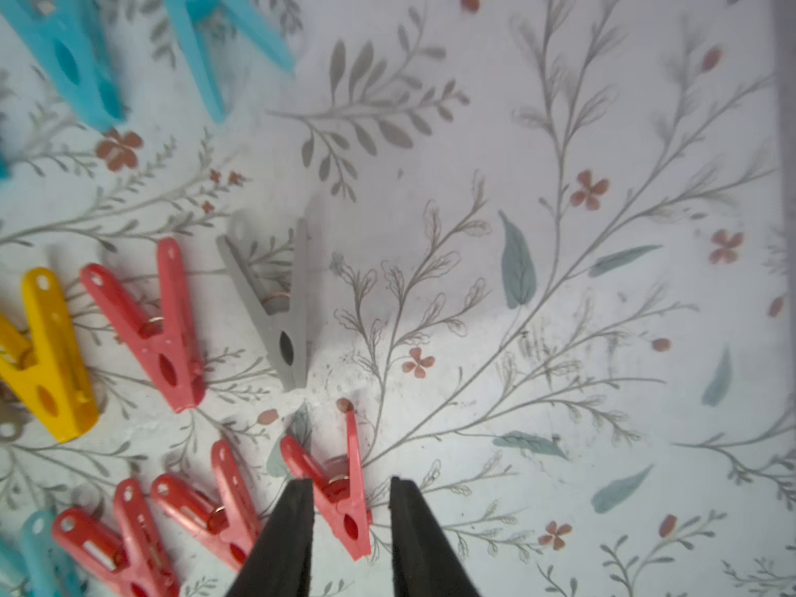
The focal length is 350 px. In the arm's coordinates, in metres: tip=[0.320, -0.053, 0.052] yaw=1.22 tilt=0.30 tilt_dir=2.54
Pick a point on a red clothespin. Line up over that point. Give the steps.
Red clothespin: pixel (342, 505)
Spot straight below the gripper: (343, 420)
Error right in the picture ~ -0.001 m
Error up in the picture ~ -0.028 m
Picture right, in the arm's axes = (cos(yaw), sin(yaw)) = (cos(1.22), sin(1.22)) = (0.344, 0.939)
Picture up, in the arm's axes = (-sin(yaw), cos(yaw)) = (-0.939, 0.344)
Move = error right * picture right + error up * picture up = -0.001 * (0.344, 0.939) + (-0.028) * (-0.939, 0.344) = (0.026, -0.011) m
Goal = tip + move = (0.320, -0.053) + (0.026, -0.011) = (0.346, -0.064) m
Distance to move = sqrt(0.026**2 + (-0.011)**2) = 0.028 m
Lined up before moving (within 0.02 m)? 0.028 >= 0.02, so no
